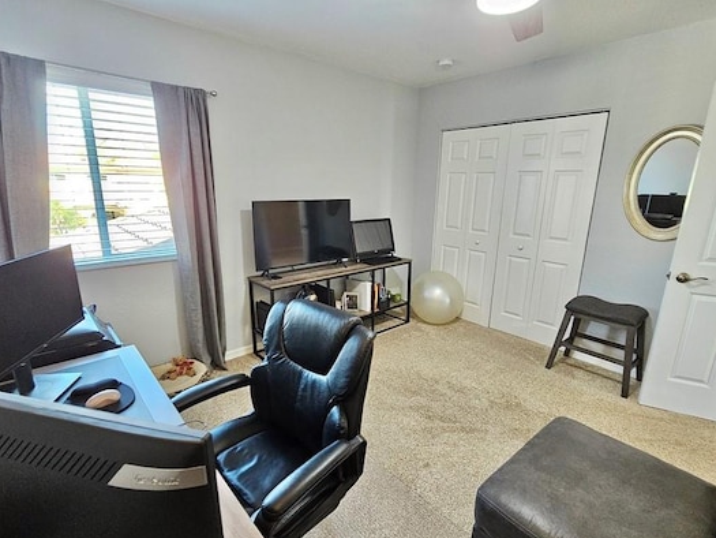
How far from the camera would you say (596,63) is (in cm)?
283

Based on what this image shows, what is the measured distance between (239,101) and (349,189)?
1.29 meters

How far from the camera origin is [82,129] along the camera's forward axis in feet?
7.14

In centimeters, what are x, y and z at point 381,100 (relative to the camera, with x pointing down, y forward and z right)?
(-170, 367, 23)

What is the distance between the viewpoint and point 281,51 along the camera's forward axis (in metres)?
2.86

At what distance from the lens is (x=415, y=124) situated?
13.3ft

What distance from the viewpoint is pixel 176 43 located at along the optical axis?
93.9 inches

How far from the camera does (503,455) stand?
203cm

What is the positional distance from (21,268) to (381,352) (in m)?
2.56

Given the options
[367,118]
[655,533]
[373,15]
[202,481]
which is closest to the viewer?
[202,481]

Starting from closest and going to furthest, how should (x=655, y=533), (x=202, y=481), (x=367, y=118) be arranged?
(x=202, y=481) → (x=655, y=533) → (x=367, y=118)

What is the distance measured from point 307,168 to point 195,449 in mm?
3062

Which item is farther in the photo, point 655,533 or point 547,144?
point 547,144

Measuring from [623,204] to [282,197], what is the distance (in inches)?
107

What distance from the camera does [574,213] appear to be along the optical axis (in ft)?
10.1

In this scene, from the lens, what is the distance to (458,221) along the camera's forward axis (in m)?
3.89

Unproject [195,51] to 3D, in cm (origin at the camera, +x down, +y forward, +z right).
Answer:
(-150, 247, -113)

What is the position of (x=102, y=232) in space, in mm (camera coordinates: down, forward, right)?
(-238, 2329, -1691)

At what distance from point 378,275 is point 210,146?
2187 millimetres

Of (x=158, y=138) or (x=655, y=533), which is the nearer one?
(x=655, y=533)

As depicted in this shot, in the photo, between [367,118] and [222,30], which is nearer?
[222,30]

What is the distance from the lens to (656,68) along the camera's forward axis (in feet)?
8.50

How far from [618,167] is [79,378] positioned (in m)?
3.59
